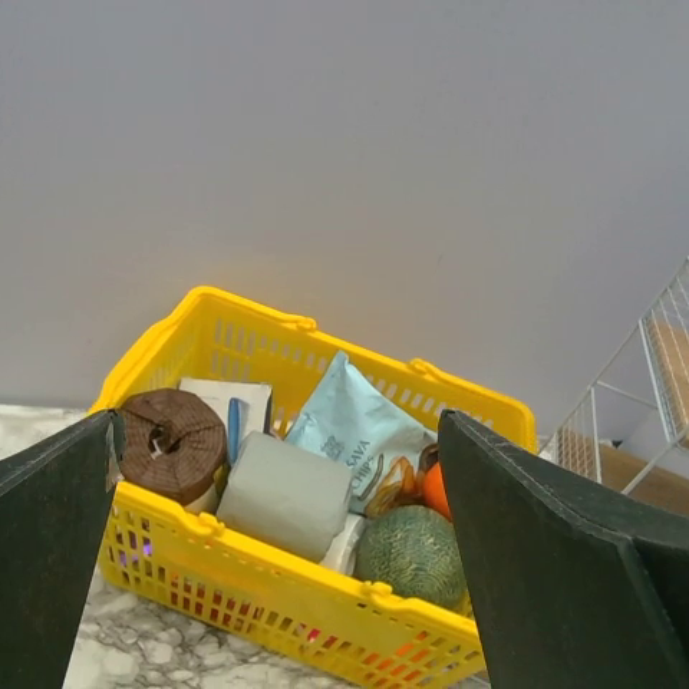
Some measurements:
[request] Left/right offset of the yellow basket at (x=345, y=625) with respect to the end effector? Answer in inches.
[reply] About 1.8 inches right.
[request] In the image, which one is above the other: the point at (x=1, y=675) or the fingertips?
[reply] In the image, the fingertips are above the point at (x=1, y=675).
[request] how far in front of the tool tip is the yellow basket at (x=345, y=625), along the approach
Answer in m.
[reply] Roughly 0.058 meters.
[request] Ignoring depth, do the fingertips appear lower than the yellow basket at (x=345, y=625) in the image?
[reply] No.
